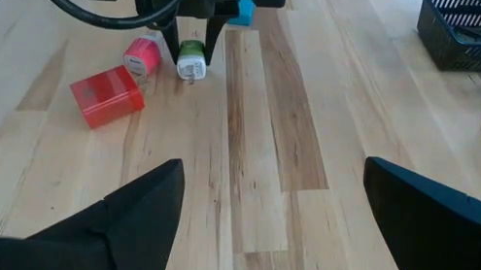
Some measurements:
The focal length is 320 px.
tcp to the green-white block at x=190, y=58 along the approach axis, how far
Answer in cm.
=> 24 centimeters forward.
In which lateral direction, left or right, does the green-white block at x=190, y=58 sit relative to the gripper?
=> My answer: left.
